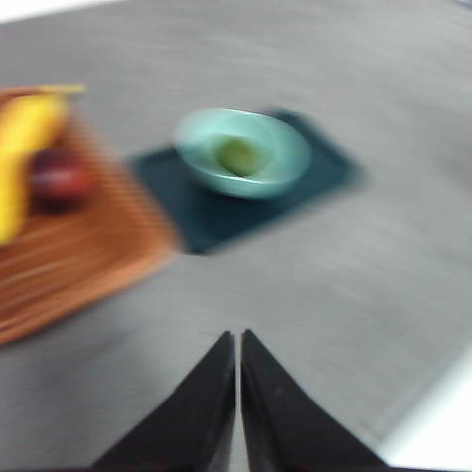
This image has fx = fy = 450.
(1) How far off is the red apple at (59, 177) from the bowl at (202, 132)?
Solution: 7.0 inches.
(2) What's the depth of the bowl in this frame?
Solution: 21.1 inches.
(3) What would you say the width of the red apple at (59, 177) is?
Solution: 2.3 inches.
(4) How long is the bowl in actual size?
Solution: 6.9 inches.
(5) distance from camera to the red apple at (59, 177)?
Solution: 17.2 inches.
